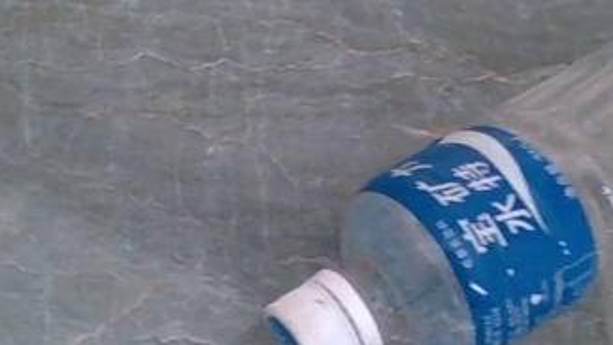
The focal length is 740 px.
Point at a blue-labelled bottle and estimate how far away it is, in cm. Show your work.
Location: (491, 230)
Endpoints: (448, 135), (554, 316)
Span in the image = √((554 - 448)² + (316 - 135)²) = 210 px
True span ≈ 6.1 cm
Depth = focal length · true span / span in the image = 740 · 6.1 / 210 = 21.5 cm
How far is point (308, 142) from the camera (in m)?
0.263
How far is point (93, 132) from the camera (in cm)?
24.6
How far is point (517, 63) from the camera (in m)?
0.293
